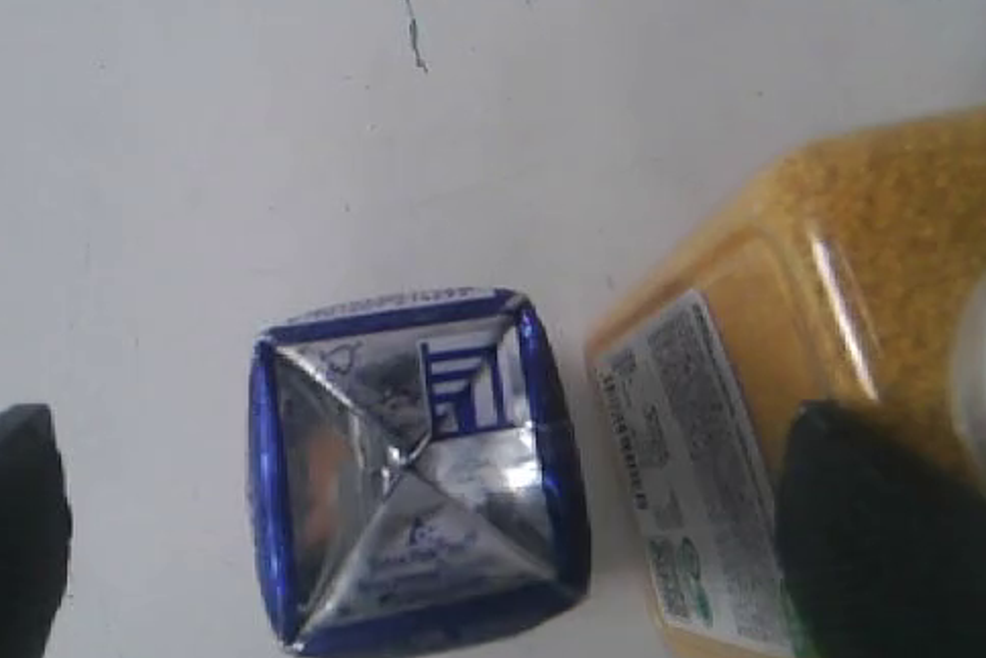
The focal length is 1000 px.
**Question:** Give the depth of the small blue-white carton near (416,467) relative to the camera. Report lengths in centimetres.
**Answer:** about 14.7 centimetres

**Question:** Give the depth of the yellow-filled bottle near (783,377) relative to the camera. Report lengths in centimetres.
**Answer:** about 12.7 centimetres

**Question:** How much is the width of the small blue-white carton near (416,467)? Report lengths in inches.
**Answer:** about 1.9 inches

